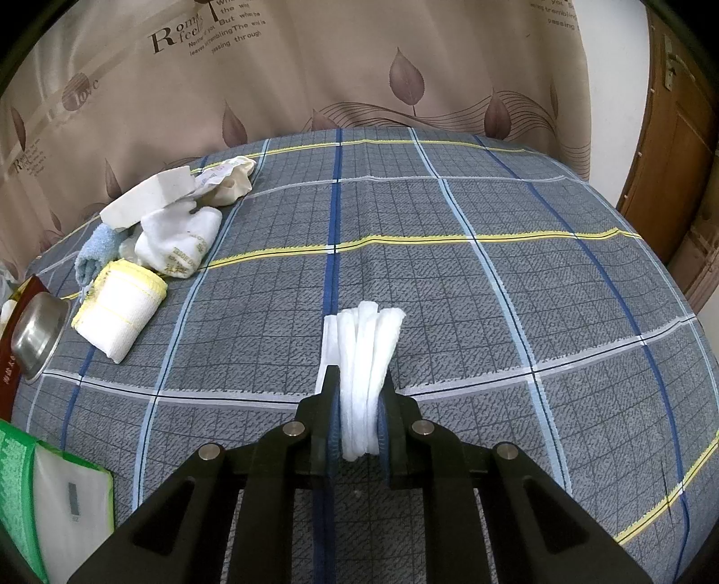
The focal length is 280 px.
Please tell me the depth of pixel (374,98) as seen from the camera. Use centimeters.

About 31.9 cm.

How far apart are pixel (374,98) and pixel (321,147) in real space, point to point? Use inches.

Somewhere around 4.6 in.

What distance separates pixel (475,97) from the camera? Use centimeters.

The depth is 30.7 cm.

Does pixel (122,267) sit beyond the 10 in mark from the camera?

No.

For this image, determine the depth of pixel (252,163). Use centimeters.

Roughly 26.7 cm from the viewpoint.

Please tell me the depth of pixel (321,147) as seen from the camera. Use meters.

I'd estimate 0.318 m.

